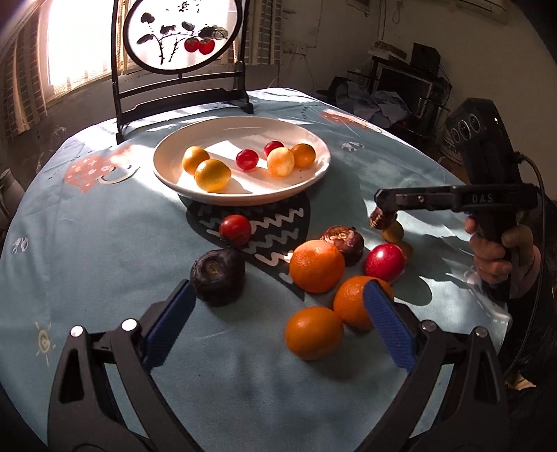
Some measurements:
depth reading for the spot at (137, 138): 13.8 in
the spot at (124, 209) distance to camera: 8.4 in
the spot at (441, 304) z-depth: 6.1 in
farther object (the spot at (265, 121) | the spot at (460, 205)): the spot at (265, 121)
farthest of the spot at (364, 101) and the spot at (131, 304): the spot at (364, 101)
